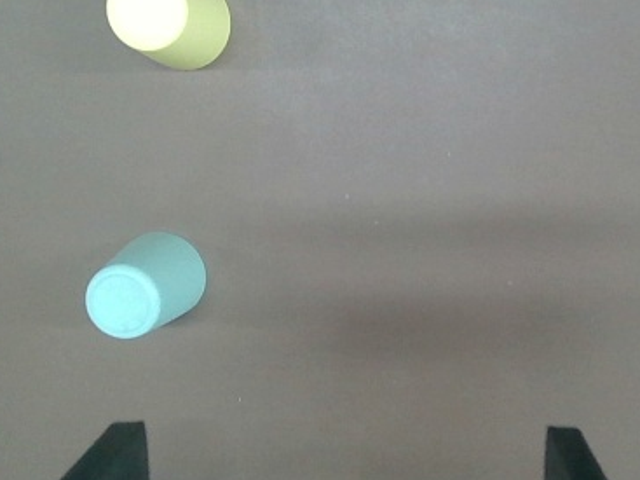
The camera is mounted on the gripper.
Operator: how far to the light blue cup at [156, 280] from the fingertips
Give it in millimetres.
Robot: 372
